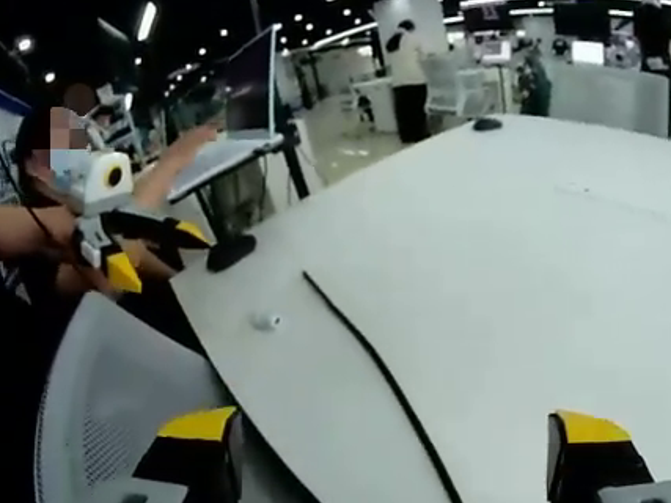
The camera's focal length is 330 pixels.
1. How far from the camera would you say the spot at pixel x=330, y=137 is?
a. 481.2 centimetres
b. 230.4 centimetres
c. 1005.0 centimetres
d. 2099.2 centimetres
a. 481.2 centimetres
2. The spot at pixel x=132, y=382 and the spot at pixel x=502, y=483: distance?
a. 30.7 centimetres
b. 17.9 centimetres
a. 30.7 centimetres
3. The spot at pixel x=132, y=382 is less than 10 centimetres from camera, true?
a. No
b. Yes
a. No
